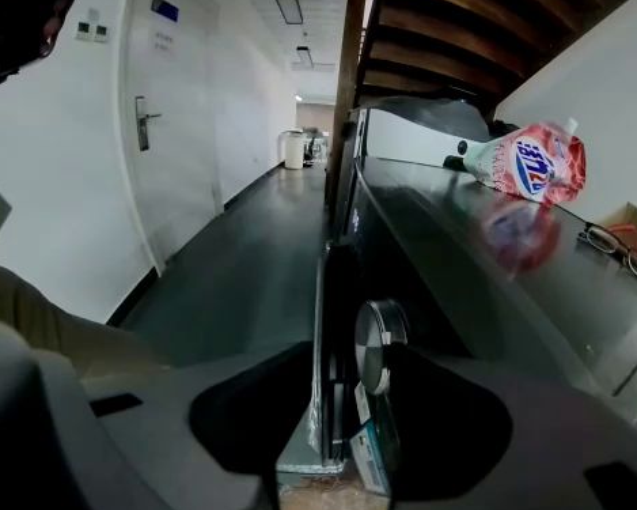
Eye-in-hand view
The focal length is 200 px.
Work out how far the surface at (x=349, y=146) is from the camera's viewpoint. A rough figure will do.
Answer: 1.0 metres
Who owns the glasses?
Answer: The photo can't tell me who owns them.
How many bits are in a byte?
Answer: Eight bits
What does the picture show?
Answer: A wide-angle view past dark gripper fingers shows a hallway with a white door on the left and a dark, shiny surface on the right holding a red and white bag and a pair of glasses.
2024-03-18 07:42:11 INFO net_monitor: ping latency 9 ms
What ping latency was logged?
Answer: 9 ms
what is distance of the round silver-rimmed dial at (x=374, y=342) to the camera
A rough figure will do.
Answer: 0.1 metres
